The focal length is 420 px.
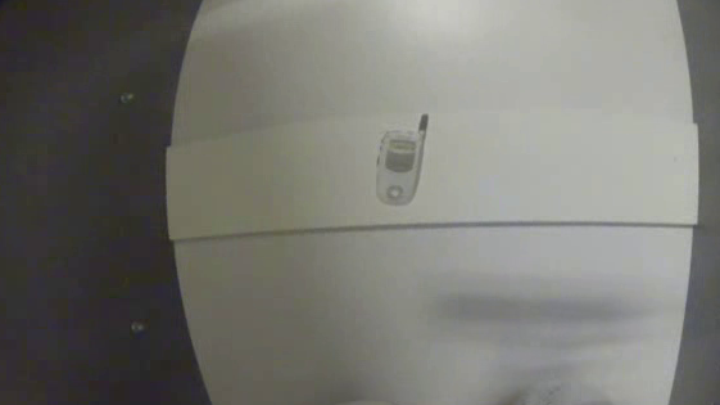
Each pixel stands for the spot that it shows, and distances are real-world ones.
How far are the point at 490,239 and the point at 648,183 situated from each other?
4.01 inches

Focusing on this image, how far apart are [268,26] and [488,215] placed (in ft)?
0.702

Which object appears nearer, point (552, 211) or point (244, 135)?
point (552, 211)

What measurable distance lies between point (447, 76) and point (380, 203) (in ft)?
0.306

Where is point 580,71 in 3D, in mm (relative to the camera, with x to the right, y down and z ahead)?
(119, -97, 217)

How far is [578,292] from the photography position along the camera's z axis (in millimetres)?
212

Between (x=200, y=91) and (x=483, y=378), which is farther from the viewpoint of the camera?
(x=200, y=91)

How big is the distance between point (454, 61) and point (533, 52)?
0.046m

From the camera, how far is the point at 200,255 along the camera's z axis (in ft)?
0.900

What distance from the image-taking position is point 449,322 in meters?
0.232

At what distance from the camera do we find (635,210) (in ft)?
0.669

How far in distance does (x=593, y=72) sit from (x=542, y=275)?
0.477ft

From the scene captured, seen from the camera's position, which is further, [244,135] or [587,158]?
[244,135]

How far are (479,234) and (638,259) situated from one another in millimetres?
97

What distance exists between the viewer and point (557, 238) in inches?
8.52

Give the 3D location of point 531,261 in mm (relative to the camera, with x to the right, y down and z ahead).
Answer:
(96, 37, 220)

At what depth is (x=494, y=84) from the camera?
0.229m

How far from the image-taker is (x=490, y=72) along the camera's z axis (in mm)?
230

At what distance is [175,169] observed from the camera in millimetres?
278

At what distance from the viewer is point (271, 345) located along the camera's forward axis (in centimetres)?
26.3

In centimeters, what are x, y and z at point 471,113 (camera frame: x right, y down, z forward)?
(5.9, -5.9, 23.1)
